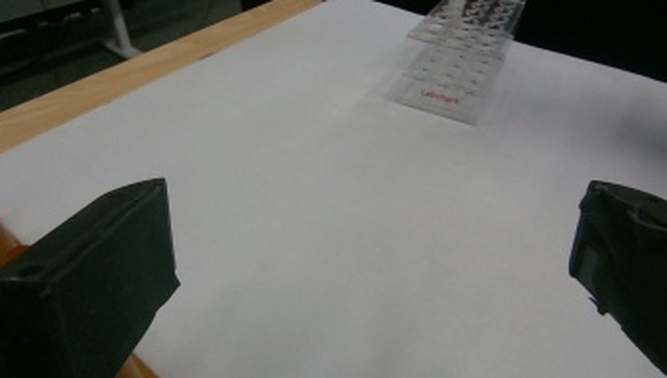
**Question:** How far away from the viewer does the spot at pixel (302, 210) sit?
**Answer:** It's roughly 306 mm from the lens.

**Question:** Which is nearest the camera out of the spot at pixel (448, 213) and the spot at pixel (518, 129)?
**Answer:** That would be the spot at pixel (448, 213).

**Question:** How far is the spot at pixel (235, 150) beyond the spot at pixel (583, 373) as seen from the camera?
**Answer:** The spot at pixel (235, 150) is farther by 125 mm.

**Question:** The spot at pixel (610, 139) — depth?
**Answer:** Depth: 385 mm.

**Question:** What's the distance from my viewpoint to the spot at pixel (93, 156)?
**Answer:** Estimated at 336 mm.

